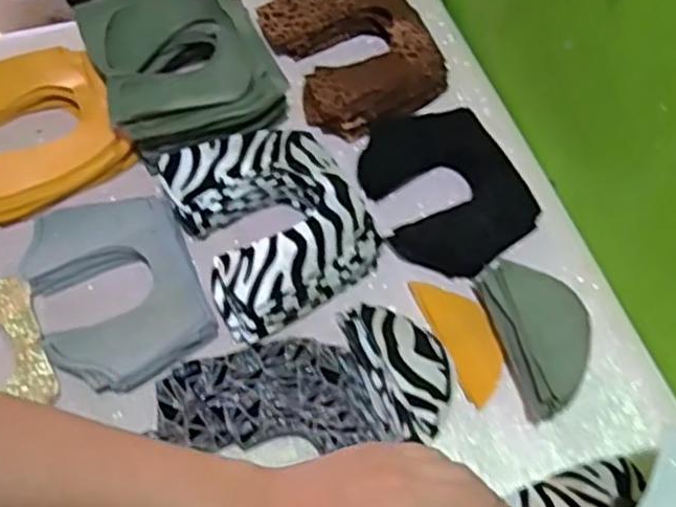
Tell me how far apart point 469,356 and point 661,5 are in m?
0.281

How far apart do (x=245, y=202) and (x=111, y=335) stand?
0.154 metres

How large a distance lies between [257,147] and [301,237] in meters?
0.092

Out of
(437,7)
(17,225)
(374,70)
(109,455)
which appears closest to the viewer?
(109,455)

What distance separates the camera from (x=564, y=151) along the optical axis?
2.223 feet

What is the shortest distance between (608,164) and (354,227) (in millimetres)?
215

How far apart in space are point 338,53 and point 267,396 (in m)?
0.373

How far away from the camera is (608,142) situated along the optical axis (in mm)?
597

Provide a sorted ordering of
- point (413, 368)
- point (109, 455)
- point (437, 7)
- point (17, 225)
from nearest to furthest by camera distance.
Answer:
point (109, 455), point (413, 368), point (17, 225), point (437, 7)

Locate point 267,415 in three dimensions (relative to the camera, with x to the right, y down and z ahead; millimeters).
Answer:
(-50, 115, 516)

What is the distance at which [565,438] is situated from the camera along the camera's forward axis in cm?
55.3

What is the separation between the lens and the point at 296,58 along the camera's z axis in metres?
0.723

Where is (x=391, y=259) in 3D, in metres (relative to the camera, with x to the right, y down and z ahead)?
(0.045, 0.005, 0.613)

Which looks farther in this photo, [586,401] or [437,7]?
[437,7]

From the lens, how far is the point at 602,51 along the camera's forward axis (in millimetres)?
575

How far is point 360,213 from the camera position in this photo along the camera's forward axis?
591 millimetres

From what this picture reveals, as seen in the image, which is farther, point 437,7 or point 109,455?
point 437,7

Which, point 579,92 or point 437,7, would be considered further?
point 437,7

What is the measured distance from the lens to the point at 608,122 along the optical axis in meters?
0.593

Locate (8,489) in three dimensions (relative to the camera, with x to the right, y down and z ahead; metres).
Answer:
(-0.147, 0.106, 0.323)

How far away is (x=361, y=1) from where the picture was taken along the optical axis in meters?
0.719

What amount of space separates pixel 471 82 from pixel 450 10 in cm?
13.6

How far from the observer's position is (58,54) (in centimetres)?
67.1
